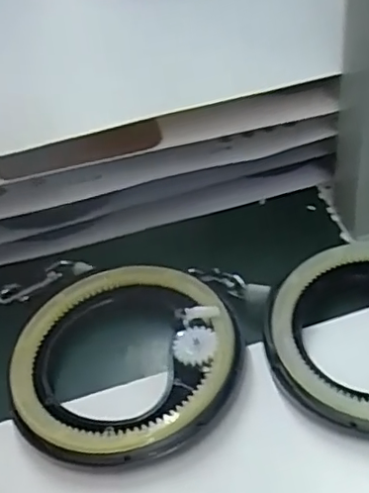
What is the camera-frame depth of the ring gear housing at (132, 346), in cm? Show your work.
Edges: (8, 365), (242, 365)
True size across the view ≈ 13.3 cm
Size in the image = 242 − 8 = 234 px
Focal length ≈ 590 px
Depth = focal length × true size / size in the image = 590 × 13.3 / 234 = 33.5 cm
